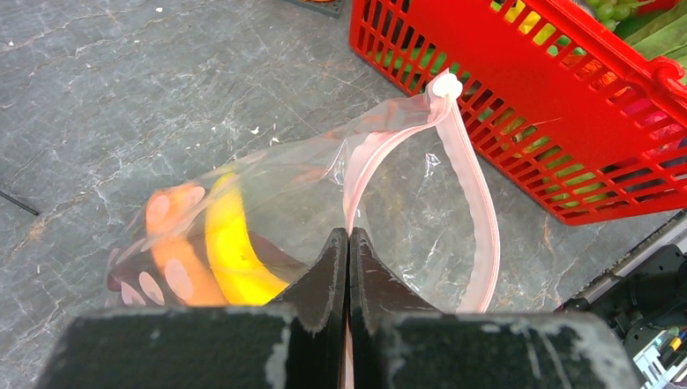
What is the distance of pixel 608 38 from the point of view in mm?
267

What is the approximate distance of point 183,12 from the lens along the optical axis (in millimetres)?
478

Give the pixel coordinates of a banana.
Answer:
(226, 242)

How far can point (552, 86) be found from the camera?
33.6 cm

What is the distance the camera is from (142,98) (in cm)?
42.9

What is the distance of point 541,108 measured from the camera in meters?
0.36

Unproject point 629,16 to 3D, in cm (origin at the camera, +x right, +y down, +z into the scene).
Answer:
(36.4, -22.7, 46.7)

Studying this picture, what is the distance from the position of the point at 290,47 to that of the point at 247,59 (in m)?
0.06

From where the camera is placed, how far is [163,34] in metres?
0.46

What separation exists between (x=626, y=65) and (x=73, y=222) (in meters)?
0.50

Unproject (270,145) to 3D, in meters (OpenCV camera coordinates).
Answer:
(-0.084, -0.056, 0.441)

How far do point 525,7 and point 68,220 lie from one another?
45.2cm

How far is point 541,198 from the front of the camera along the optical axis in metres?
0.47

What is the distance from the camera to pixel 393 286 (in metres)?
0.09

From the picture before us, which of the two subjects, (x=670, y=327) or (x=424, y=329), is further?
(x=670, y=327)

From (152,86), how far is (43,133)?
116 mm

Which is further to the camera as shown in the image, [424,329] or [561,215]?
[561,215]

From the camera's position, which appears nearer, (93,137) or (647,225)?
(93,137)
